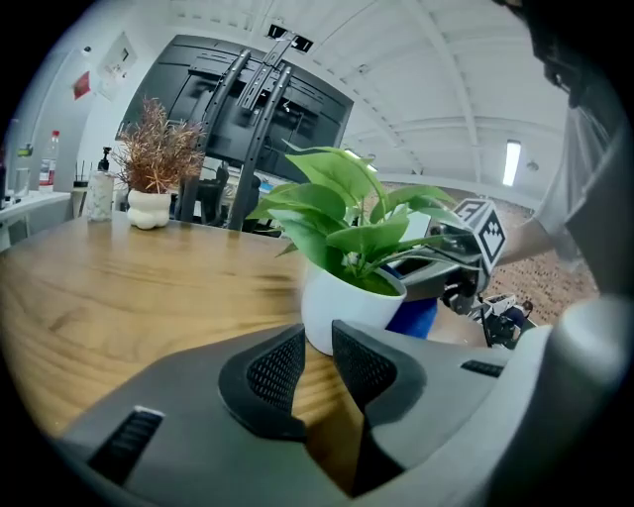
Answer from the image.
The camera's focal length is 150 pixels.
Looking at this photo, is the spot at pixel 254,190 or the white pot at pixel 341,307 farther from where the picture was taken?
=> The spot at pixel 254,190, by depth.
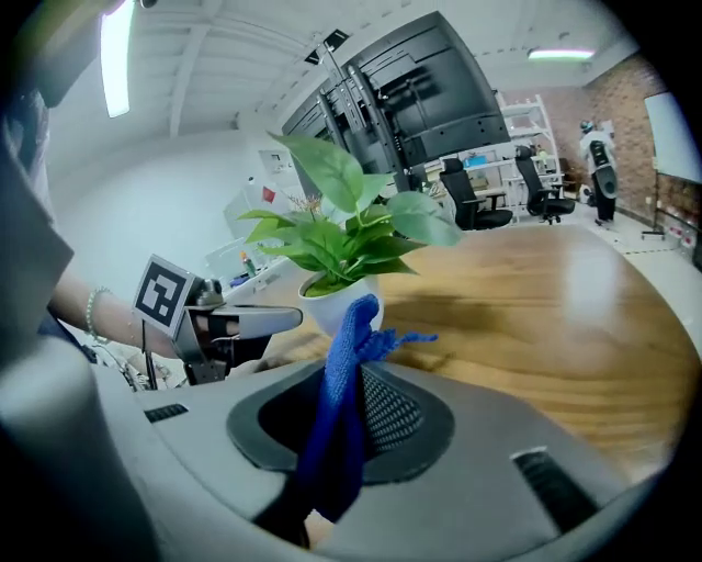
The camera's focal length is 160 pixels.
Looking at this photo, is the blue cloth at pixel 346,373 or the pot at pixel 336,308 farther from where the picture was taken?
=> The pot, by depth.
